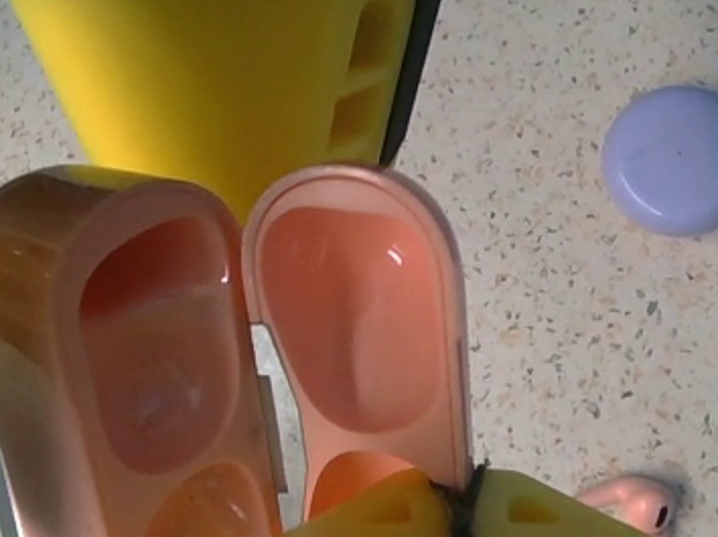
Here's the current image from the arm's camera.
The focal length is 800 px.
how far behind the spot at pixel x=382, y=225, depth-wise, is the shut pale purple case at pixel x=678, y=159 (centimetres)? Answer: 15.4
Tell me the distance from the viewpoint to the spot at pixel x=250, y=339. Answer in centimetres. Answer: 10.3
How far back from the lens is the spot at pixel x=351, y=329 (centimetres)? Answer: 9.1
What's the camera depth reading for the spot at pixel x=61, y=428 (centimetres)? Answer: 9.0
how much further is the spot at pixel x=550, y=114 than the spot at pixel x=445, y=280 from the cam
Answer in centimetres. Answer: 19.5
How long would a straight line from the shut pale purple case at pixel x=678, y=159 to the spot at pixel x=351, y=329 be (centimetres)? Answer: 18.2
